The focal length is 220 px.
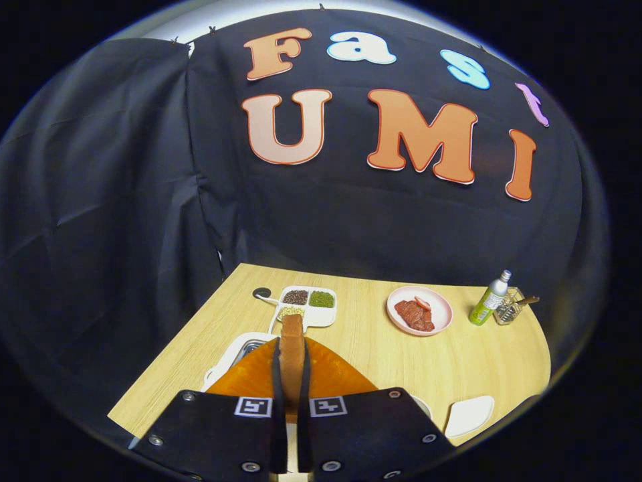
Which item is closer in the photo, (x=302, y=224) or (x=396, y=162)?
(x=396, y=162)

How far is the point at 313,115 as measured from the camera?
0.603 metres

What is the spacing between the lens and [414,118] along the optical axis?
1.711 ft

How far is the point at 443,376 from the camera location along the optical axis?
1.099 ft

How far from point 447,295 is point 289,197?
0.679 m

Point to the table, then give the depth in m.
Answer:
(392, 362), 0.393 m

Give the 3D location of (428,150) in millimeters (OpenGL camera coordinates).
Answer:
(339, 318, -563)

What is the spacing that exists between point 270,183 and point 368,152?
372mm

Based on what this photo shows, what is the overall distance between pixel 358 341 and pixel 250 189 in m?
0.717

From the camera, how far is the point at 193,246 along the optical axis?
0.826 meters

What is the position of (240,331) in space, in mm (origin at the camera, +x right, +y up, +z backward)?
(-184, -245, -449)

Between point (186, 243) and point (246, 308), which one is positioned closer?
point (246, 308)

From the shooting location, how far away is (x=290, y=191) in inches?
30.14

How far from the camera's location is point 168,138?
0.584 meters

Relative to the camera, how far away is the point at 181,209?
0.728m

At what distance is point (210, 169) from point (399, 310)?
892mm

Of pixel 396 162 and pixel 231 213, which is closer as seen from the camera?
pixel 396 162

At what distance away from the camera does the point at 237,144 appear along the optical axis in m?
0.730
